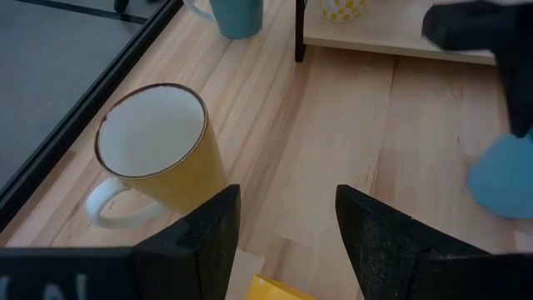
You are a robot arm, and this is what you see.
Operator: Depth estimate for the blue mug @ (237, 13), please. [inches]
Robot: 15.9 inches.
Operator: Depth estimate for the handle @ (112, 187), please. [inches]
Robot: 8.4 inches.
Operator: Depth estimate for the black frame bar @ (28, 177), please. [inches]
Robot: 12.6 inches.
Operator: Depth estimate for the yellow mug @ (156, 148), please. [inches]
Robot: 8.3 inches.
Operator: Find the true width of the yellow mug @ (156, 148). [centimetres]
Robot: 8.9 centimetres.
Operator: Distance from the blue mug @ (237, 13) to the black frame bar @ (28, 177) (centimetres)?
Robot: 35.1 centimetres.
